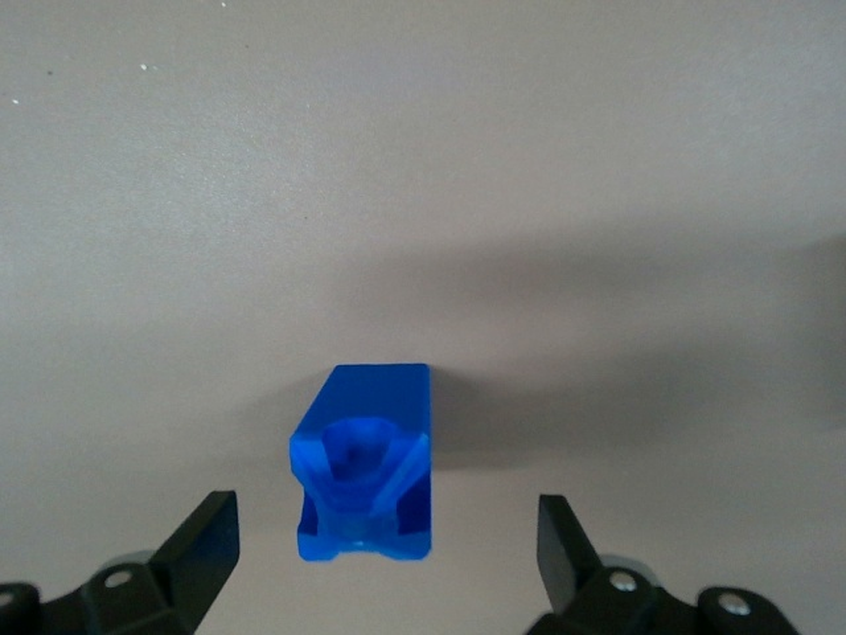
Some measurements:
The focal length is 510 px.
For the tool tip to get to the blue block near <360, 449>, move it thirteen millimetres left, nine millimetres up and fourteen millimetres forward.
